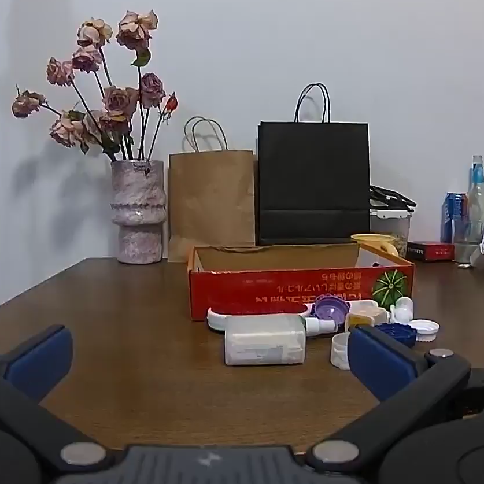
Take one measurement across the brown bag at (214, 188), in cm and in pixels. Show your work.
Physical size ≈ 20.7 cm
Opposite edges: (169, 188), (253, 188)
Size in the image = 253 - 169 = 84 px
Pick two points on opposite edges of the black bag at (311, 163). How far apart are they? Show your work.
Physical size ≈ 25.6 cm
Opposite edges: (258, 164), (368, 162)
Size in the image = √((368 - 258)² + (164 - 162)²) = 110 px
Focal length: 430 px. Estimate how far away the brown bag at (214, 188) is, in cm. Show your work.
Distance = focal length × physical size / size in the image = 430 × 20.7 / 84 = 106.0 cm
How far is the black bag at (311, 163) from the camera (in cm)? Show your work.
Distance = focal length × physical size / size in the image = 430 × 25.6 / 110 = 100.1 cm
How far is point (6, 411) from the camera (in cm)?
6.7
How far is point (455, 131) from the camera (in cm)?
102.0
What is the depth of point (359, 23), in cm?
101.6
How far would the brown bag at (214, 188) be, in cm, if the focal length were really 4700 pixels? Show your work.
Distance = focal length × physical size / size in the image = 4700 × 20.7 / 84 = 1158.2 cm
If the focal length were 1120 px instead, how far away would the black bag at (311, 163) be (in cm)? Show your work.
Distance = focal length × physical size / size in the image = 1120 × 25.6 / 110 = 260.7 cm
